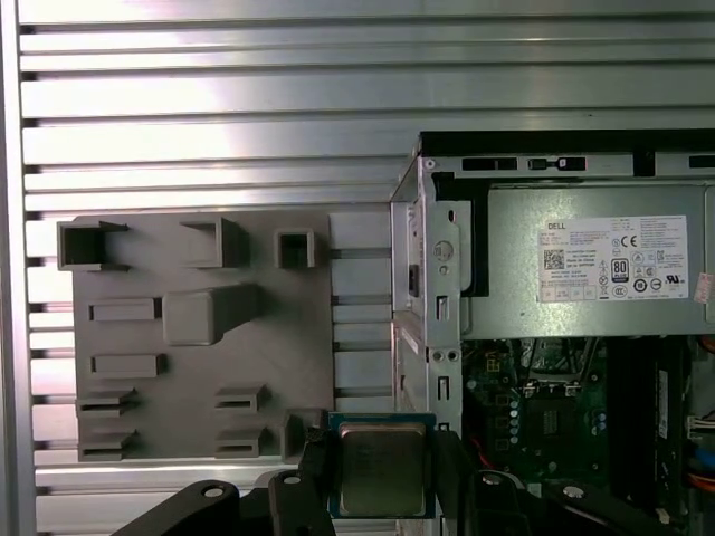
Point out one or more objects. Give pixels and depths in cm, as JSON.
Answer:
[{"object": "cpu", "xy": [380, 470], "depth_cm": 15.0}, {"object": "grey-purple moulded plate", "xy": [145, 279], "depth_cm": 37.4}]

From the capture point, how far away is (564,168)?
213 mm

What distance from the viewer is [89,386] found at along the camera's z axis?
37.2cm

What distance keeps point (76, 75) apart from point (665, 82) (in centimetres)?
51.3

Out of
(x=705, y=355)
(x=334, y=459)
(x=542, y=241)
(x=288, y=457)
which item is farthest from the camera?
(x=705, y=355)

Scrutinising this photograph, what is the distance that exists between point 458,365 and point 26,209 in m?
0.390

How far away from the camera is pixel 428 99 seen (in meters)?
0.380

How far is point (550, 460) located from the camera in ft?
1.203

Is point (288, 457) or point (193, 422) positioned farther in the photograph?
point (193, 422)

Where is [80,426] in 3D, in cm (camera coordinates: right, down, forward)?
(-23.5, 12.9, 37.5)

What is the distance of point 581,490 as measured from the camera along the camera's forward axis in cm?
10.5

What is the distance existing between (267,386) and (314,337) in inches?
2.28

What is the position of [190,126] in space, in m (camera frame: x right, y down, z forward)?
(-0.143, -0.129, 0.380)

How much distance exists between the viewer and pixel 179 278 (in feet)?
1.226

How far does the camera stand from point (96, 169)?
38.3 cm

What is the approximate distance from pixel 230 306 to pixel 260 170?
0.146 metres

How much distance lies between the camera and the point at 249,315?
351 mm

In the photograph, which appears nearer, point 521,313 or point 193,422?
point 521,313
